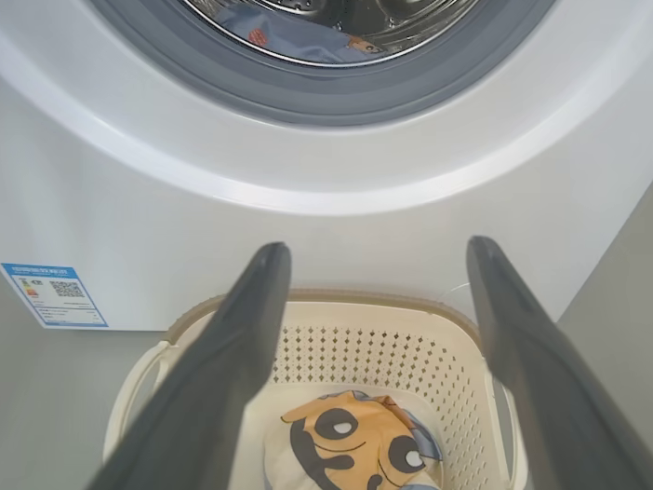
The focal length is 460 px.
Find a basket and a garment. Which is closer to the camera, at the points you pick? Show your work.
Basket: at (380, 345), depth ≈ 46.7 cm
Garment: at (352, 454), depth ≈ 40.9 cm
Depths: 40.9 < 46.7
Closer to the camera: garment
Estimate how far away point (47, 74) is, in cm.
30.8
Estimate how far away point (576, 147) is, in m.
0.363
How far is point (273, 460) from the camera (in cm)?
41.1
